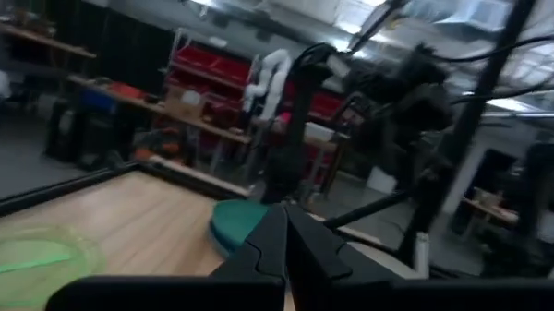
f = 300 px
- Sideways and up-down adjustment to point the claw at the lime green plate at pixel (20, 265)? Use meters. Roughly is fine. Positive means right and up.
= [-0.27, -0.15]
- Looking down the gripper's axis, how far ahead of the tips is the lime green plate at pixel (20, 265)? Use meters. Roughly is fine.
= 0.17
